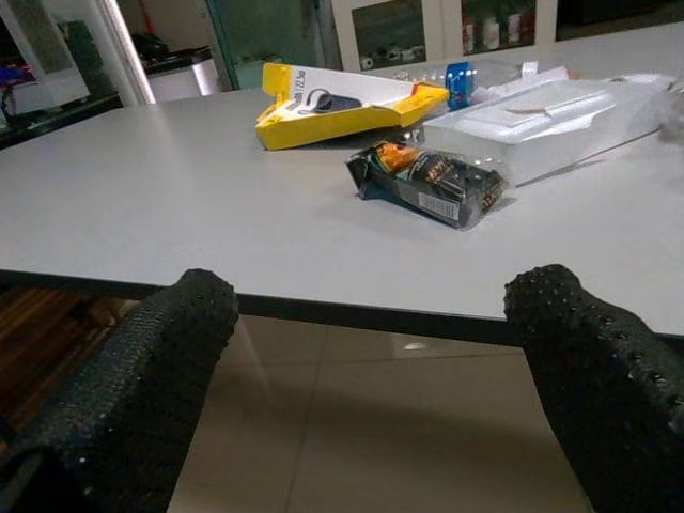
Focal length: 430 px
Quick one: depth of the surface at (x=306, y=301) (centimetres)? 24.5 cm
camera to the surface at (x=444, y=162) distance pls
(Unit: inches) 10.6 in
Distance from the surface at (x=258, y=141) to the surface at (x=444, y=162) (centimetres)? 32.1 cm
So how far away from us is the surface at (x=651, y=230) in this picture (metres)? 0.229 m
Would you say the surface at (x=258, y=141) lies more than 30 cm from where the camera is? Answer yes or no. yes
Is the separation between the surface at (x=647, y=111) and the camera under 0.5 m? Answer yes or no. yes
